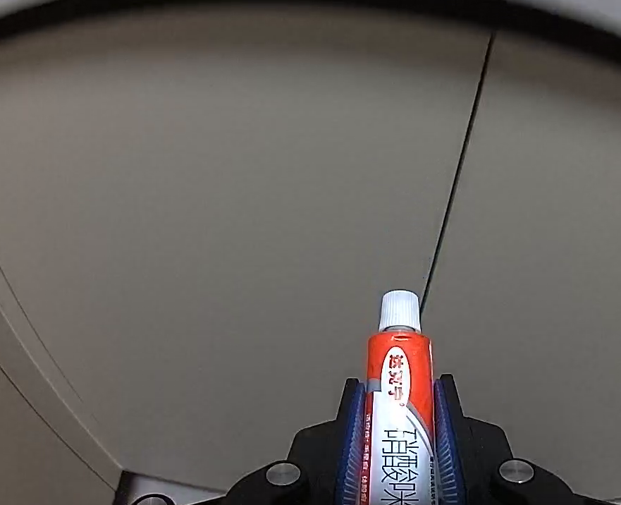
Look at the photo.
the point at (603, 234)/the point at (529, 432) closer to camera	point at (603, 234)
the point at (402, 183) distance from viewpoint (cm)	23.7
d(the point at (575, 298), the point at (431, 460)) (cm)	23.7
